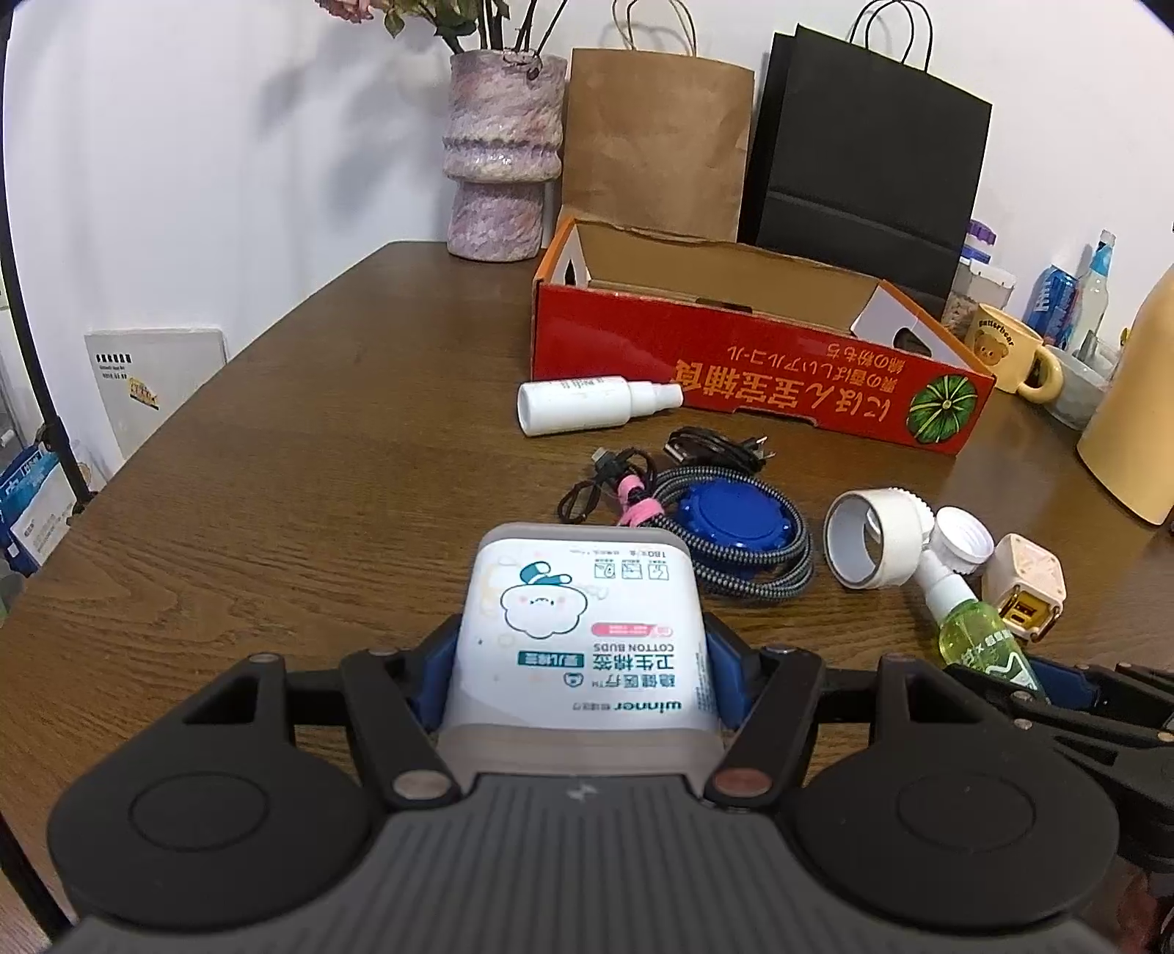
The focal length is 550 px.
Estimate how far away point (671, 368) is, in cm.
32.9
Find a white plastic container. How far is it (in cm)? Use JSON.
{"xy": [580, 671], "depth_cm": 11.5}
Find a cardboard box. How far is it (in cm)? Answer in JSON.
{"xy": [752, 329], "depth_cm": 30.7}
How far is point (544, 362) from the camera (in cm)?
33.3
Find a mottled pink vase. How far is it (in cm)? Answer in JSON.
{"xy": [503, 137], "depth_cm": 46.5}
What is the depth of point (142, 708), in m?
0.143
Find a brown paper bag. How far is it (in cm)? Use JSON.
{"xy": [658, 127], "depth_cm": 50.2}
